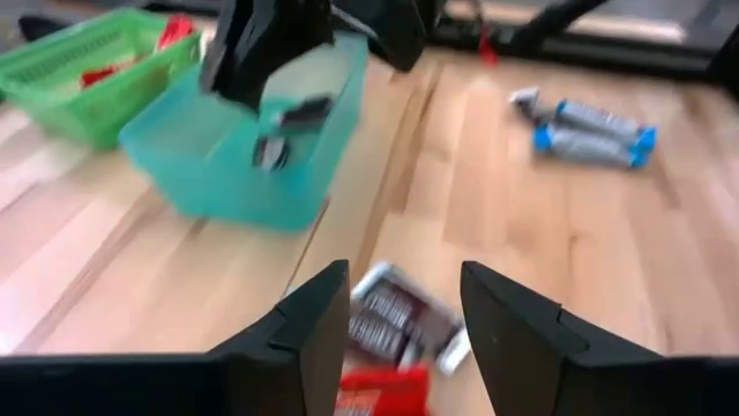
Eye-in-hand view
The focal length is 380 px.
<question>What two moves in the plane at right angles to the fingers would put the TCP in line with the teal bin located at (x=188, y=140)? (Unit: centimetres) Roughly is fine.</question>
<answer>16 cm to the left; 1 cm up.</answer>
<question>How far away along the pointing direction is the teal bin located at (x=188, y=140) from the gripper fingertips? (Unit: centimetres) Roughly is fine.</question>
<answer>20 cm.</answer>
